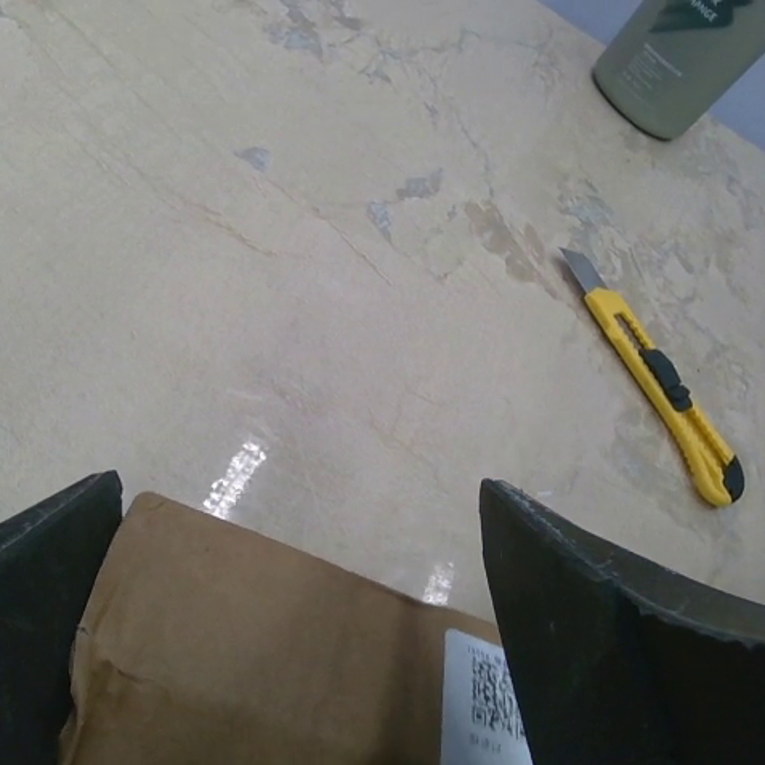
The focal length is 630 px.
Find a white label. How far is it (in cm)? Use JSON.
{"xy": [483, 733], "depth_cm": 14.1}
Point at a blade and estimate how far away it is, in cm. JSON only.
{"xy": [584, 271], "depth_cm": 35.0}
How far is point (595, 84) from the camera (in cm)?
47.3
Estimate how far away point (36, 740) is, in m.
0.103
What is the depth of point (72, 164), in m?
0.275
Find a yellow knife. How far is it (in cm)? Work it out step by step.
Pixel: (716, 469)
Endpoints: (586, 257), (734, 501)
Span in the image = √((734 - 586)² + (501 - 257)²) = 285 px
Real span ≈ 15.0 cm
Distance = focal length × real span / span in the image = 630 × 15.0 / 285 = 33.2 cm
